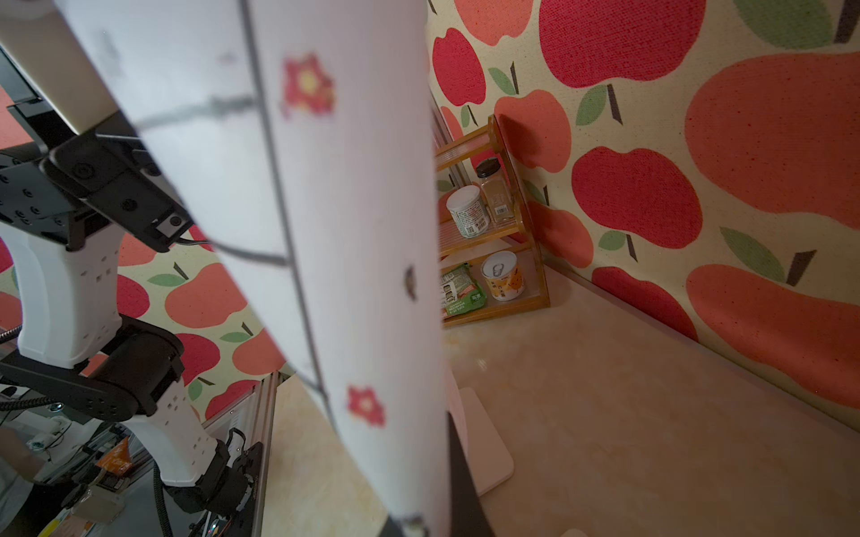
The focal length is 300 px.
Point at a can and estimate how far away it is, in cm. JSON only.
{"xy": [500, 269], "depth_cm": 59.9}
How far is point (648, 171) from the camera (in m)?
0.37
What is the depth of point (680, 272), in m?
0.41
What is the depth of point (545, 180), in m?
0.56
